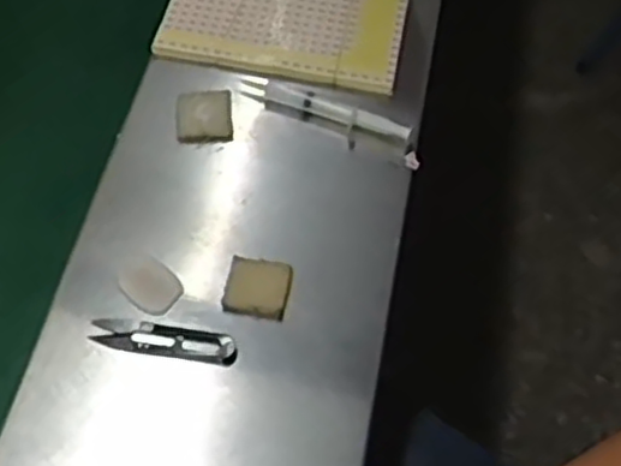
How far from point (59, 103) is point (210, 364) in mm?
269

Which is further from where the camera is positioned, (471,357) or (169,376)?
(471,357)

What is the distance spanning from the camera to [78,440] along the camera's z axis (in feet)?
1.815

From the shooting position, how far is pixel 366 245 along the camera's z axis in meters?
0.644

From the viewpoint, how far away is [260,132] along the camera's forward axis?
0.705m

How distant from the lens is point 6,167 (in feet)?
2.271

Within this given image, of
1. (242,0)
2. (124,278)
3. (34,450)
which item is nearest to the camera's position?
(34,450)

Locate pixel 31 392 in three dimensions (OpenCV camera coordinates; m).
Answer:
(-0.190, 0.109, 0.567)

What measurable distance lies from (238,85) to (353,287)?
0.217m

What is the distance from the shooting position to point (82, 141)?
27.23 inches

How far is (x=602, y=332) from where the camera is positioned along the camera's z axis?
59.35 inches

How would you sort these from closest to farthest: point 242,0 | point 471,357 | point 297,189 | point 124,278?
point 124,278, point 297,189, point 242,0, point 471,357

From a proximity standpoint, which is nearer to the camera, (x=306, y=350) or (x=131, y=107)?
(x=306, y=350)

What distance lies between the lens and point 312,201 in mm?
669

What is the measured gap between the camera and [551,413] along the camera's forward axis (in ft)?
4.526

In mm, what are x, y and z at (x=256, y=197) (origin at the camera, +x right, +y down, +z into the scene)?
(-43, -28, 661)

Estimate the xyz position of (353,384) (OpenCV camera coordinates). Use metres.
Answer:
(0.030, 0.105, 0.586)

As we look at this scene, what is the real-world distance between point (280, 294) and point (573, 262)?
107.6cm

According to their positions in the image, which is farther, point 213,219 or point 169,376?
point 213,219

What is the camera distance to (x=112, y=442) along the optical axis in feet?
1.819

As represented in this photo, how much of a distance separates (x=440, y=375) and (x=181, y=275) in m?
0.797

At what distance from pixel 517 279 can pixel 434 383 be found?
27.5cm

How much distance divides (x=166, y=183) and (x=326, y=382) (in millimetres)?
208
